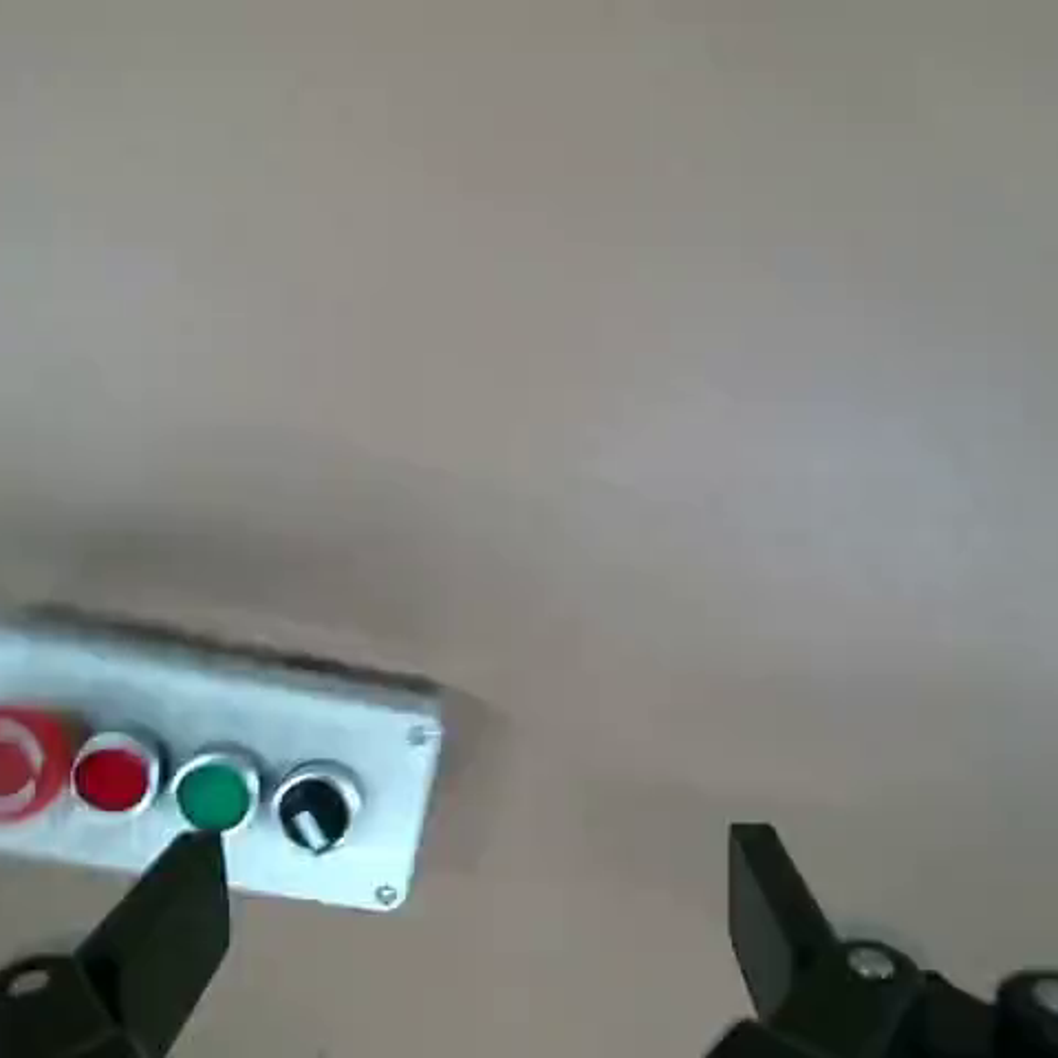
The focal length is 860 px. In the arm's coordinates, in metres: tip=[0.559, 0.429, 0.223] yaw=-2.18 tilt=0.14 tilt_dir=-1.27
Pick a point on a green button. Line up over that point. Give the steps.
Green button: at (212, 783)
Spot straight below the gripper: (473, 656)
Error right in the image ~ -0.086 m
Error up in the image ~ -0.028 m
Image right, in the arm's axes = (cos(yaw), sin(yaw)) = (cos(-2.18), sin(-2.18)) = (-0.572, -0.820)
Image up, in the arm's axes = (-sin(yaw), cos(yaw)) = (0.820, -0.572)
Move = error right * image right + error up * image up = -0.086 * (-0.572, -0.820) + (-0.028) * (0.820, -0.572) = (0.026, 0.087) m
New position = tip + move = (0.559, 0.429) + (0.026, 0.087) = (0.585, 0.516) m
Length of the move = sqrt(0.026**2 + 0.087**2) = 0.091 m
Lined up before moving (within 0.02 m)? 0.091 >= 0.02, so no
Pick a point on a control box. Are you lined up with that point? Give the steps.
Control box: at (80, 739)
Spot straight below the gripper: (473, 656)
Error right in the image ~ -0.131 m
Error up in the image ~ -0.015 m
Image right, in the arm's axes = (cos(yaw), sin(yaw)) = (cos(-2.18), sin(-2.18)) = (-0.572, -0.820)
Image up, in the arm's axes = (-sin(yaw), cos(yaw)) = (0.820, -0.572)
Move = error right * image right + error up * image up = -0.131 * (-0.572, -0.820) + (-0.015) * (0.820, -0.572) = (0.063, 0.116) m
New position = tip + move = (0.559, 0.429) + (0.063, 0.116) = (0.622, 0.545) m
Length of the move = sqrt(0.063**2 + 0.116**2) = 0.132 m
Lined up (within 0.02 m)? 0.132 >= 0.02, so no
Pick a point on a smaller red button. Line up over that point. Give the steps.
Smaller red button: at (120, 765)
Spot straight below the gripper: (473, 656)
Error right in the image ~ -0.115 m
Error up in the image ~ -0.022 m
Image right, in the arm's axes = (cos(yaw), sin(yaw)) = (cos(-2.18), sin(-2.18)) = (-0.572, -0.820)
Image up, in the arm's axes = (-sin(yaw), cos(yaw)) = (0.820, -0.572)
Move = error right * image right + error up * image up = -0.115 * (-0.572, -0.820) + (-0.022) * (0.820, -0.572) = (0.048, 0.107) m
New position = tip + move = (0.559, 0.429) + (0.048, 0.107) = (0.607, 0.536) m
Length of the move = sqrt(0.048**2 + 0.107**2) = 0.117 m
Lined up before moving (within 0.02 m)? 0.117 >= 0.02, so no
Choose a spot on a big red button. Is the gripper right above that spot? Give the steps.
Big red button: at (7, 754)
Spot straight below the gripper: (473, 656)
Error right in the image ~ -0.146 m
Error up in the image ~ -0.015 m
Image right, in the arm's axes = (cos(yaw), sin(yaw)) = (cos(-2.18), sin(-2.18)) = (-0.572, -0.820)
Image up, in the arm's axes = (-sin(yaw), cos(yaw)) = (0.820, -0.572)
Move = error right * image right + error up * image up = -0.146 * (-0.572, -0.820) + (-0.015) * (0.820, -0.572) = (0.071, 0.128) m
New position = tip + move = (0.559, 0.429) + (0.071, 0.128) = (0.630, 0.557) m
Length of the move = sqrt(0.071**2 + 0.128**2) = 0.146 m
Lined up (within 0.02 m)? 0.146 >= 0.02, so no
